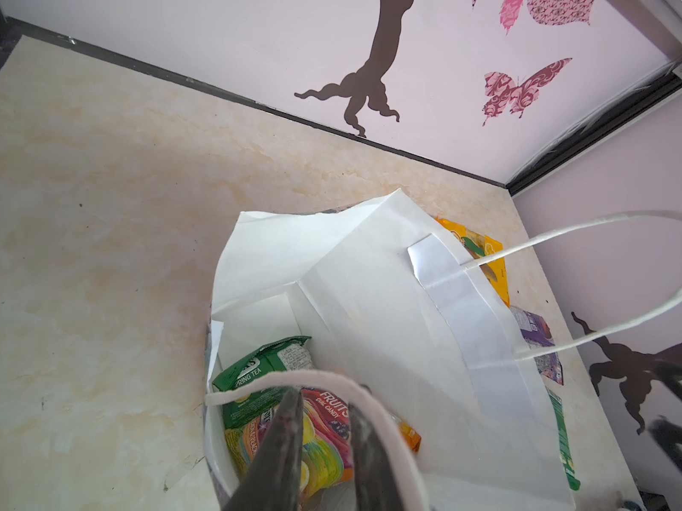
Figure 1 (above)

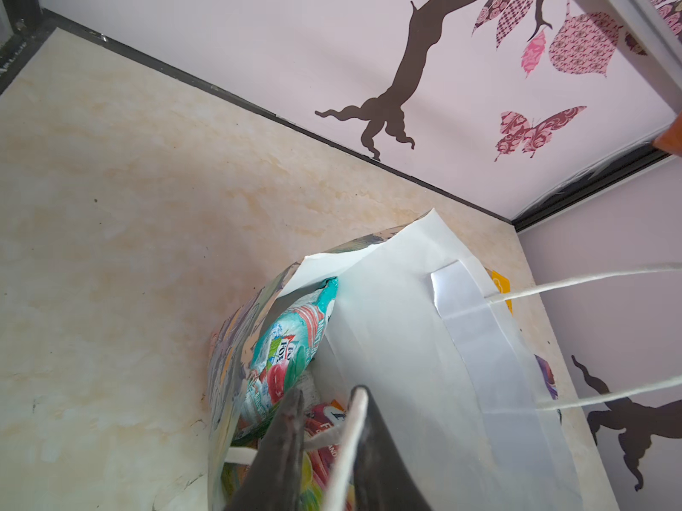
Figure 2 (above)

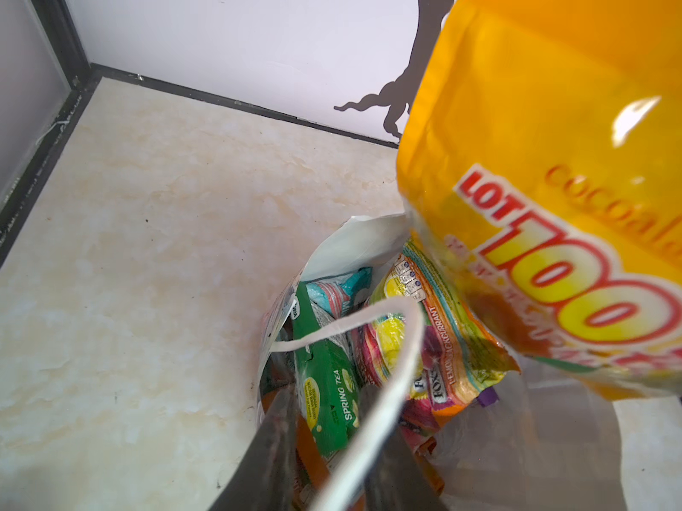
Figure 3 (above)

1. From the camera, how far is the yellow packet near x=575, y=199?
3.1 in.
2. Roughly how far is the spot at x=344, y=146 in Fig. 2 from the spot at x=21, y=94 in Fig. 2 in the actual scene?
20.5 in.
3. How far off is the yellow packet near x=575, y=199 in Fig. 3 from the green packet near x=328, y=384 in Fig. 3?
6.9 in.
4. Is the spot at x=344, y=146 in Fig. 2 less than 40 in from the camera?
Yes.
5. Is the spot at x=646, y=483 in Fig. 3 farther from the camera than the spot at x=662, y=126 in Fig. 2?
No.
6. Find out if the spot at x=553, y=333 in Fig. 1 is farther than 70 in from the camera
No.
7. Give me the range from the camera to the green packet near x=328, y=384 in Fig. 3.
8.1 in.
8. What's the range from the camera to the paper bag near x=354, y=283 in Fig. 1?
11.5 in.
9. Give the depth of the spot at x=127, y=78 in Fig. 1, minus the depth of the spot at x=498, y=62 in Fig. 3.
13.8 in.
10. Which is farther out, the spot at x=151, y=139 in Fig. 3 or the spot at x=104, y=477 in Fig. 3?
The spot at x=151, y=139 in Fig. 3.
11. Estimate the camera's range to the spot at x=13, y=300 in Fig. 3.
11.6 in.
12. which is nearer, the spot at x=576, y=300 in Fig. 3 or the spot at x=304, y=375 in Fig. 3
The spot at x=576, y=300 in Fig. 3.
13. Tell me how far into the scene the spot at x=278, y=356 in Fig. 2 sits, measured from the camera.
10.0 in.
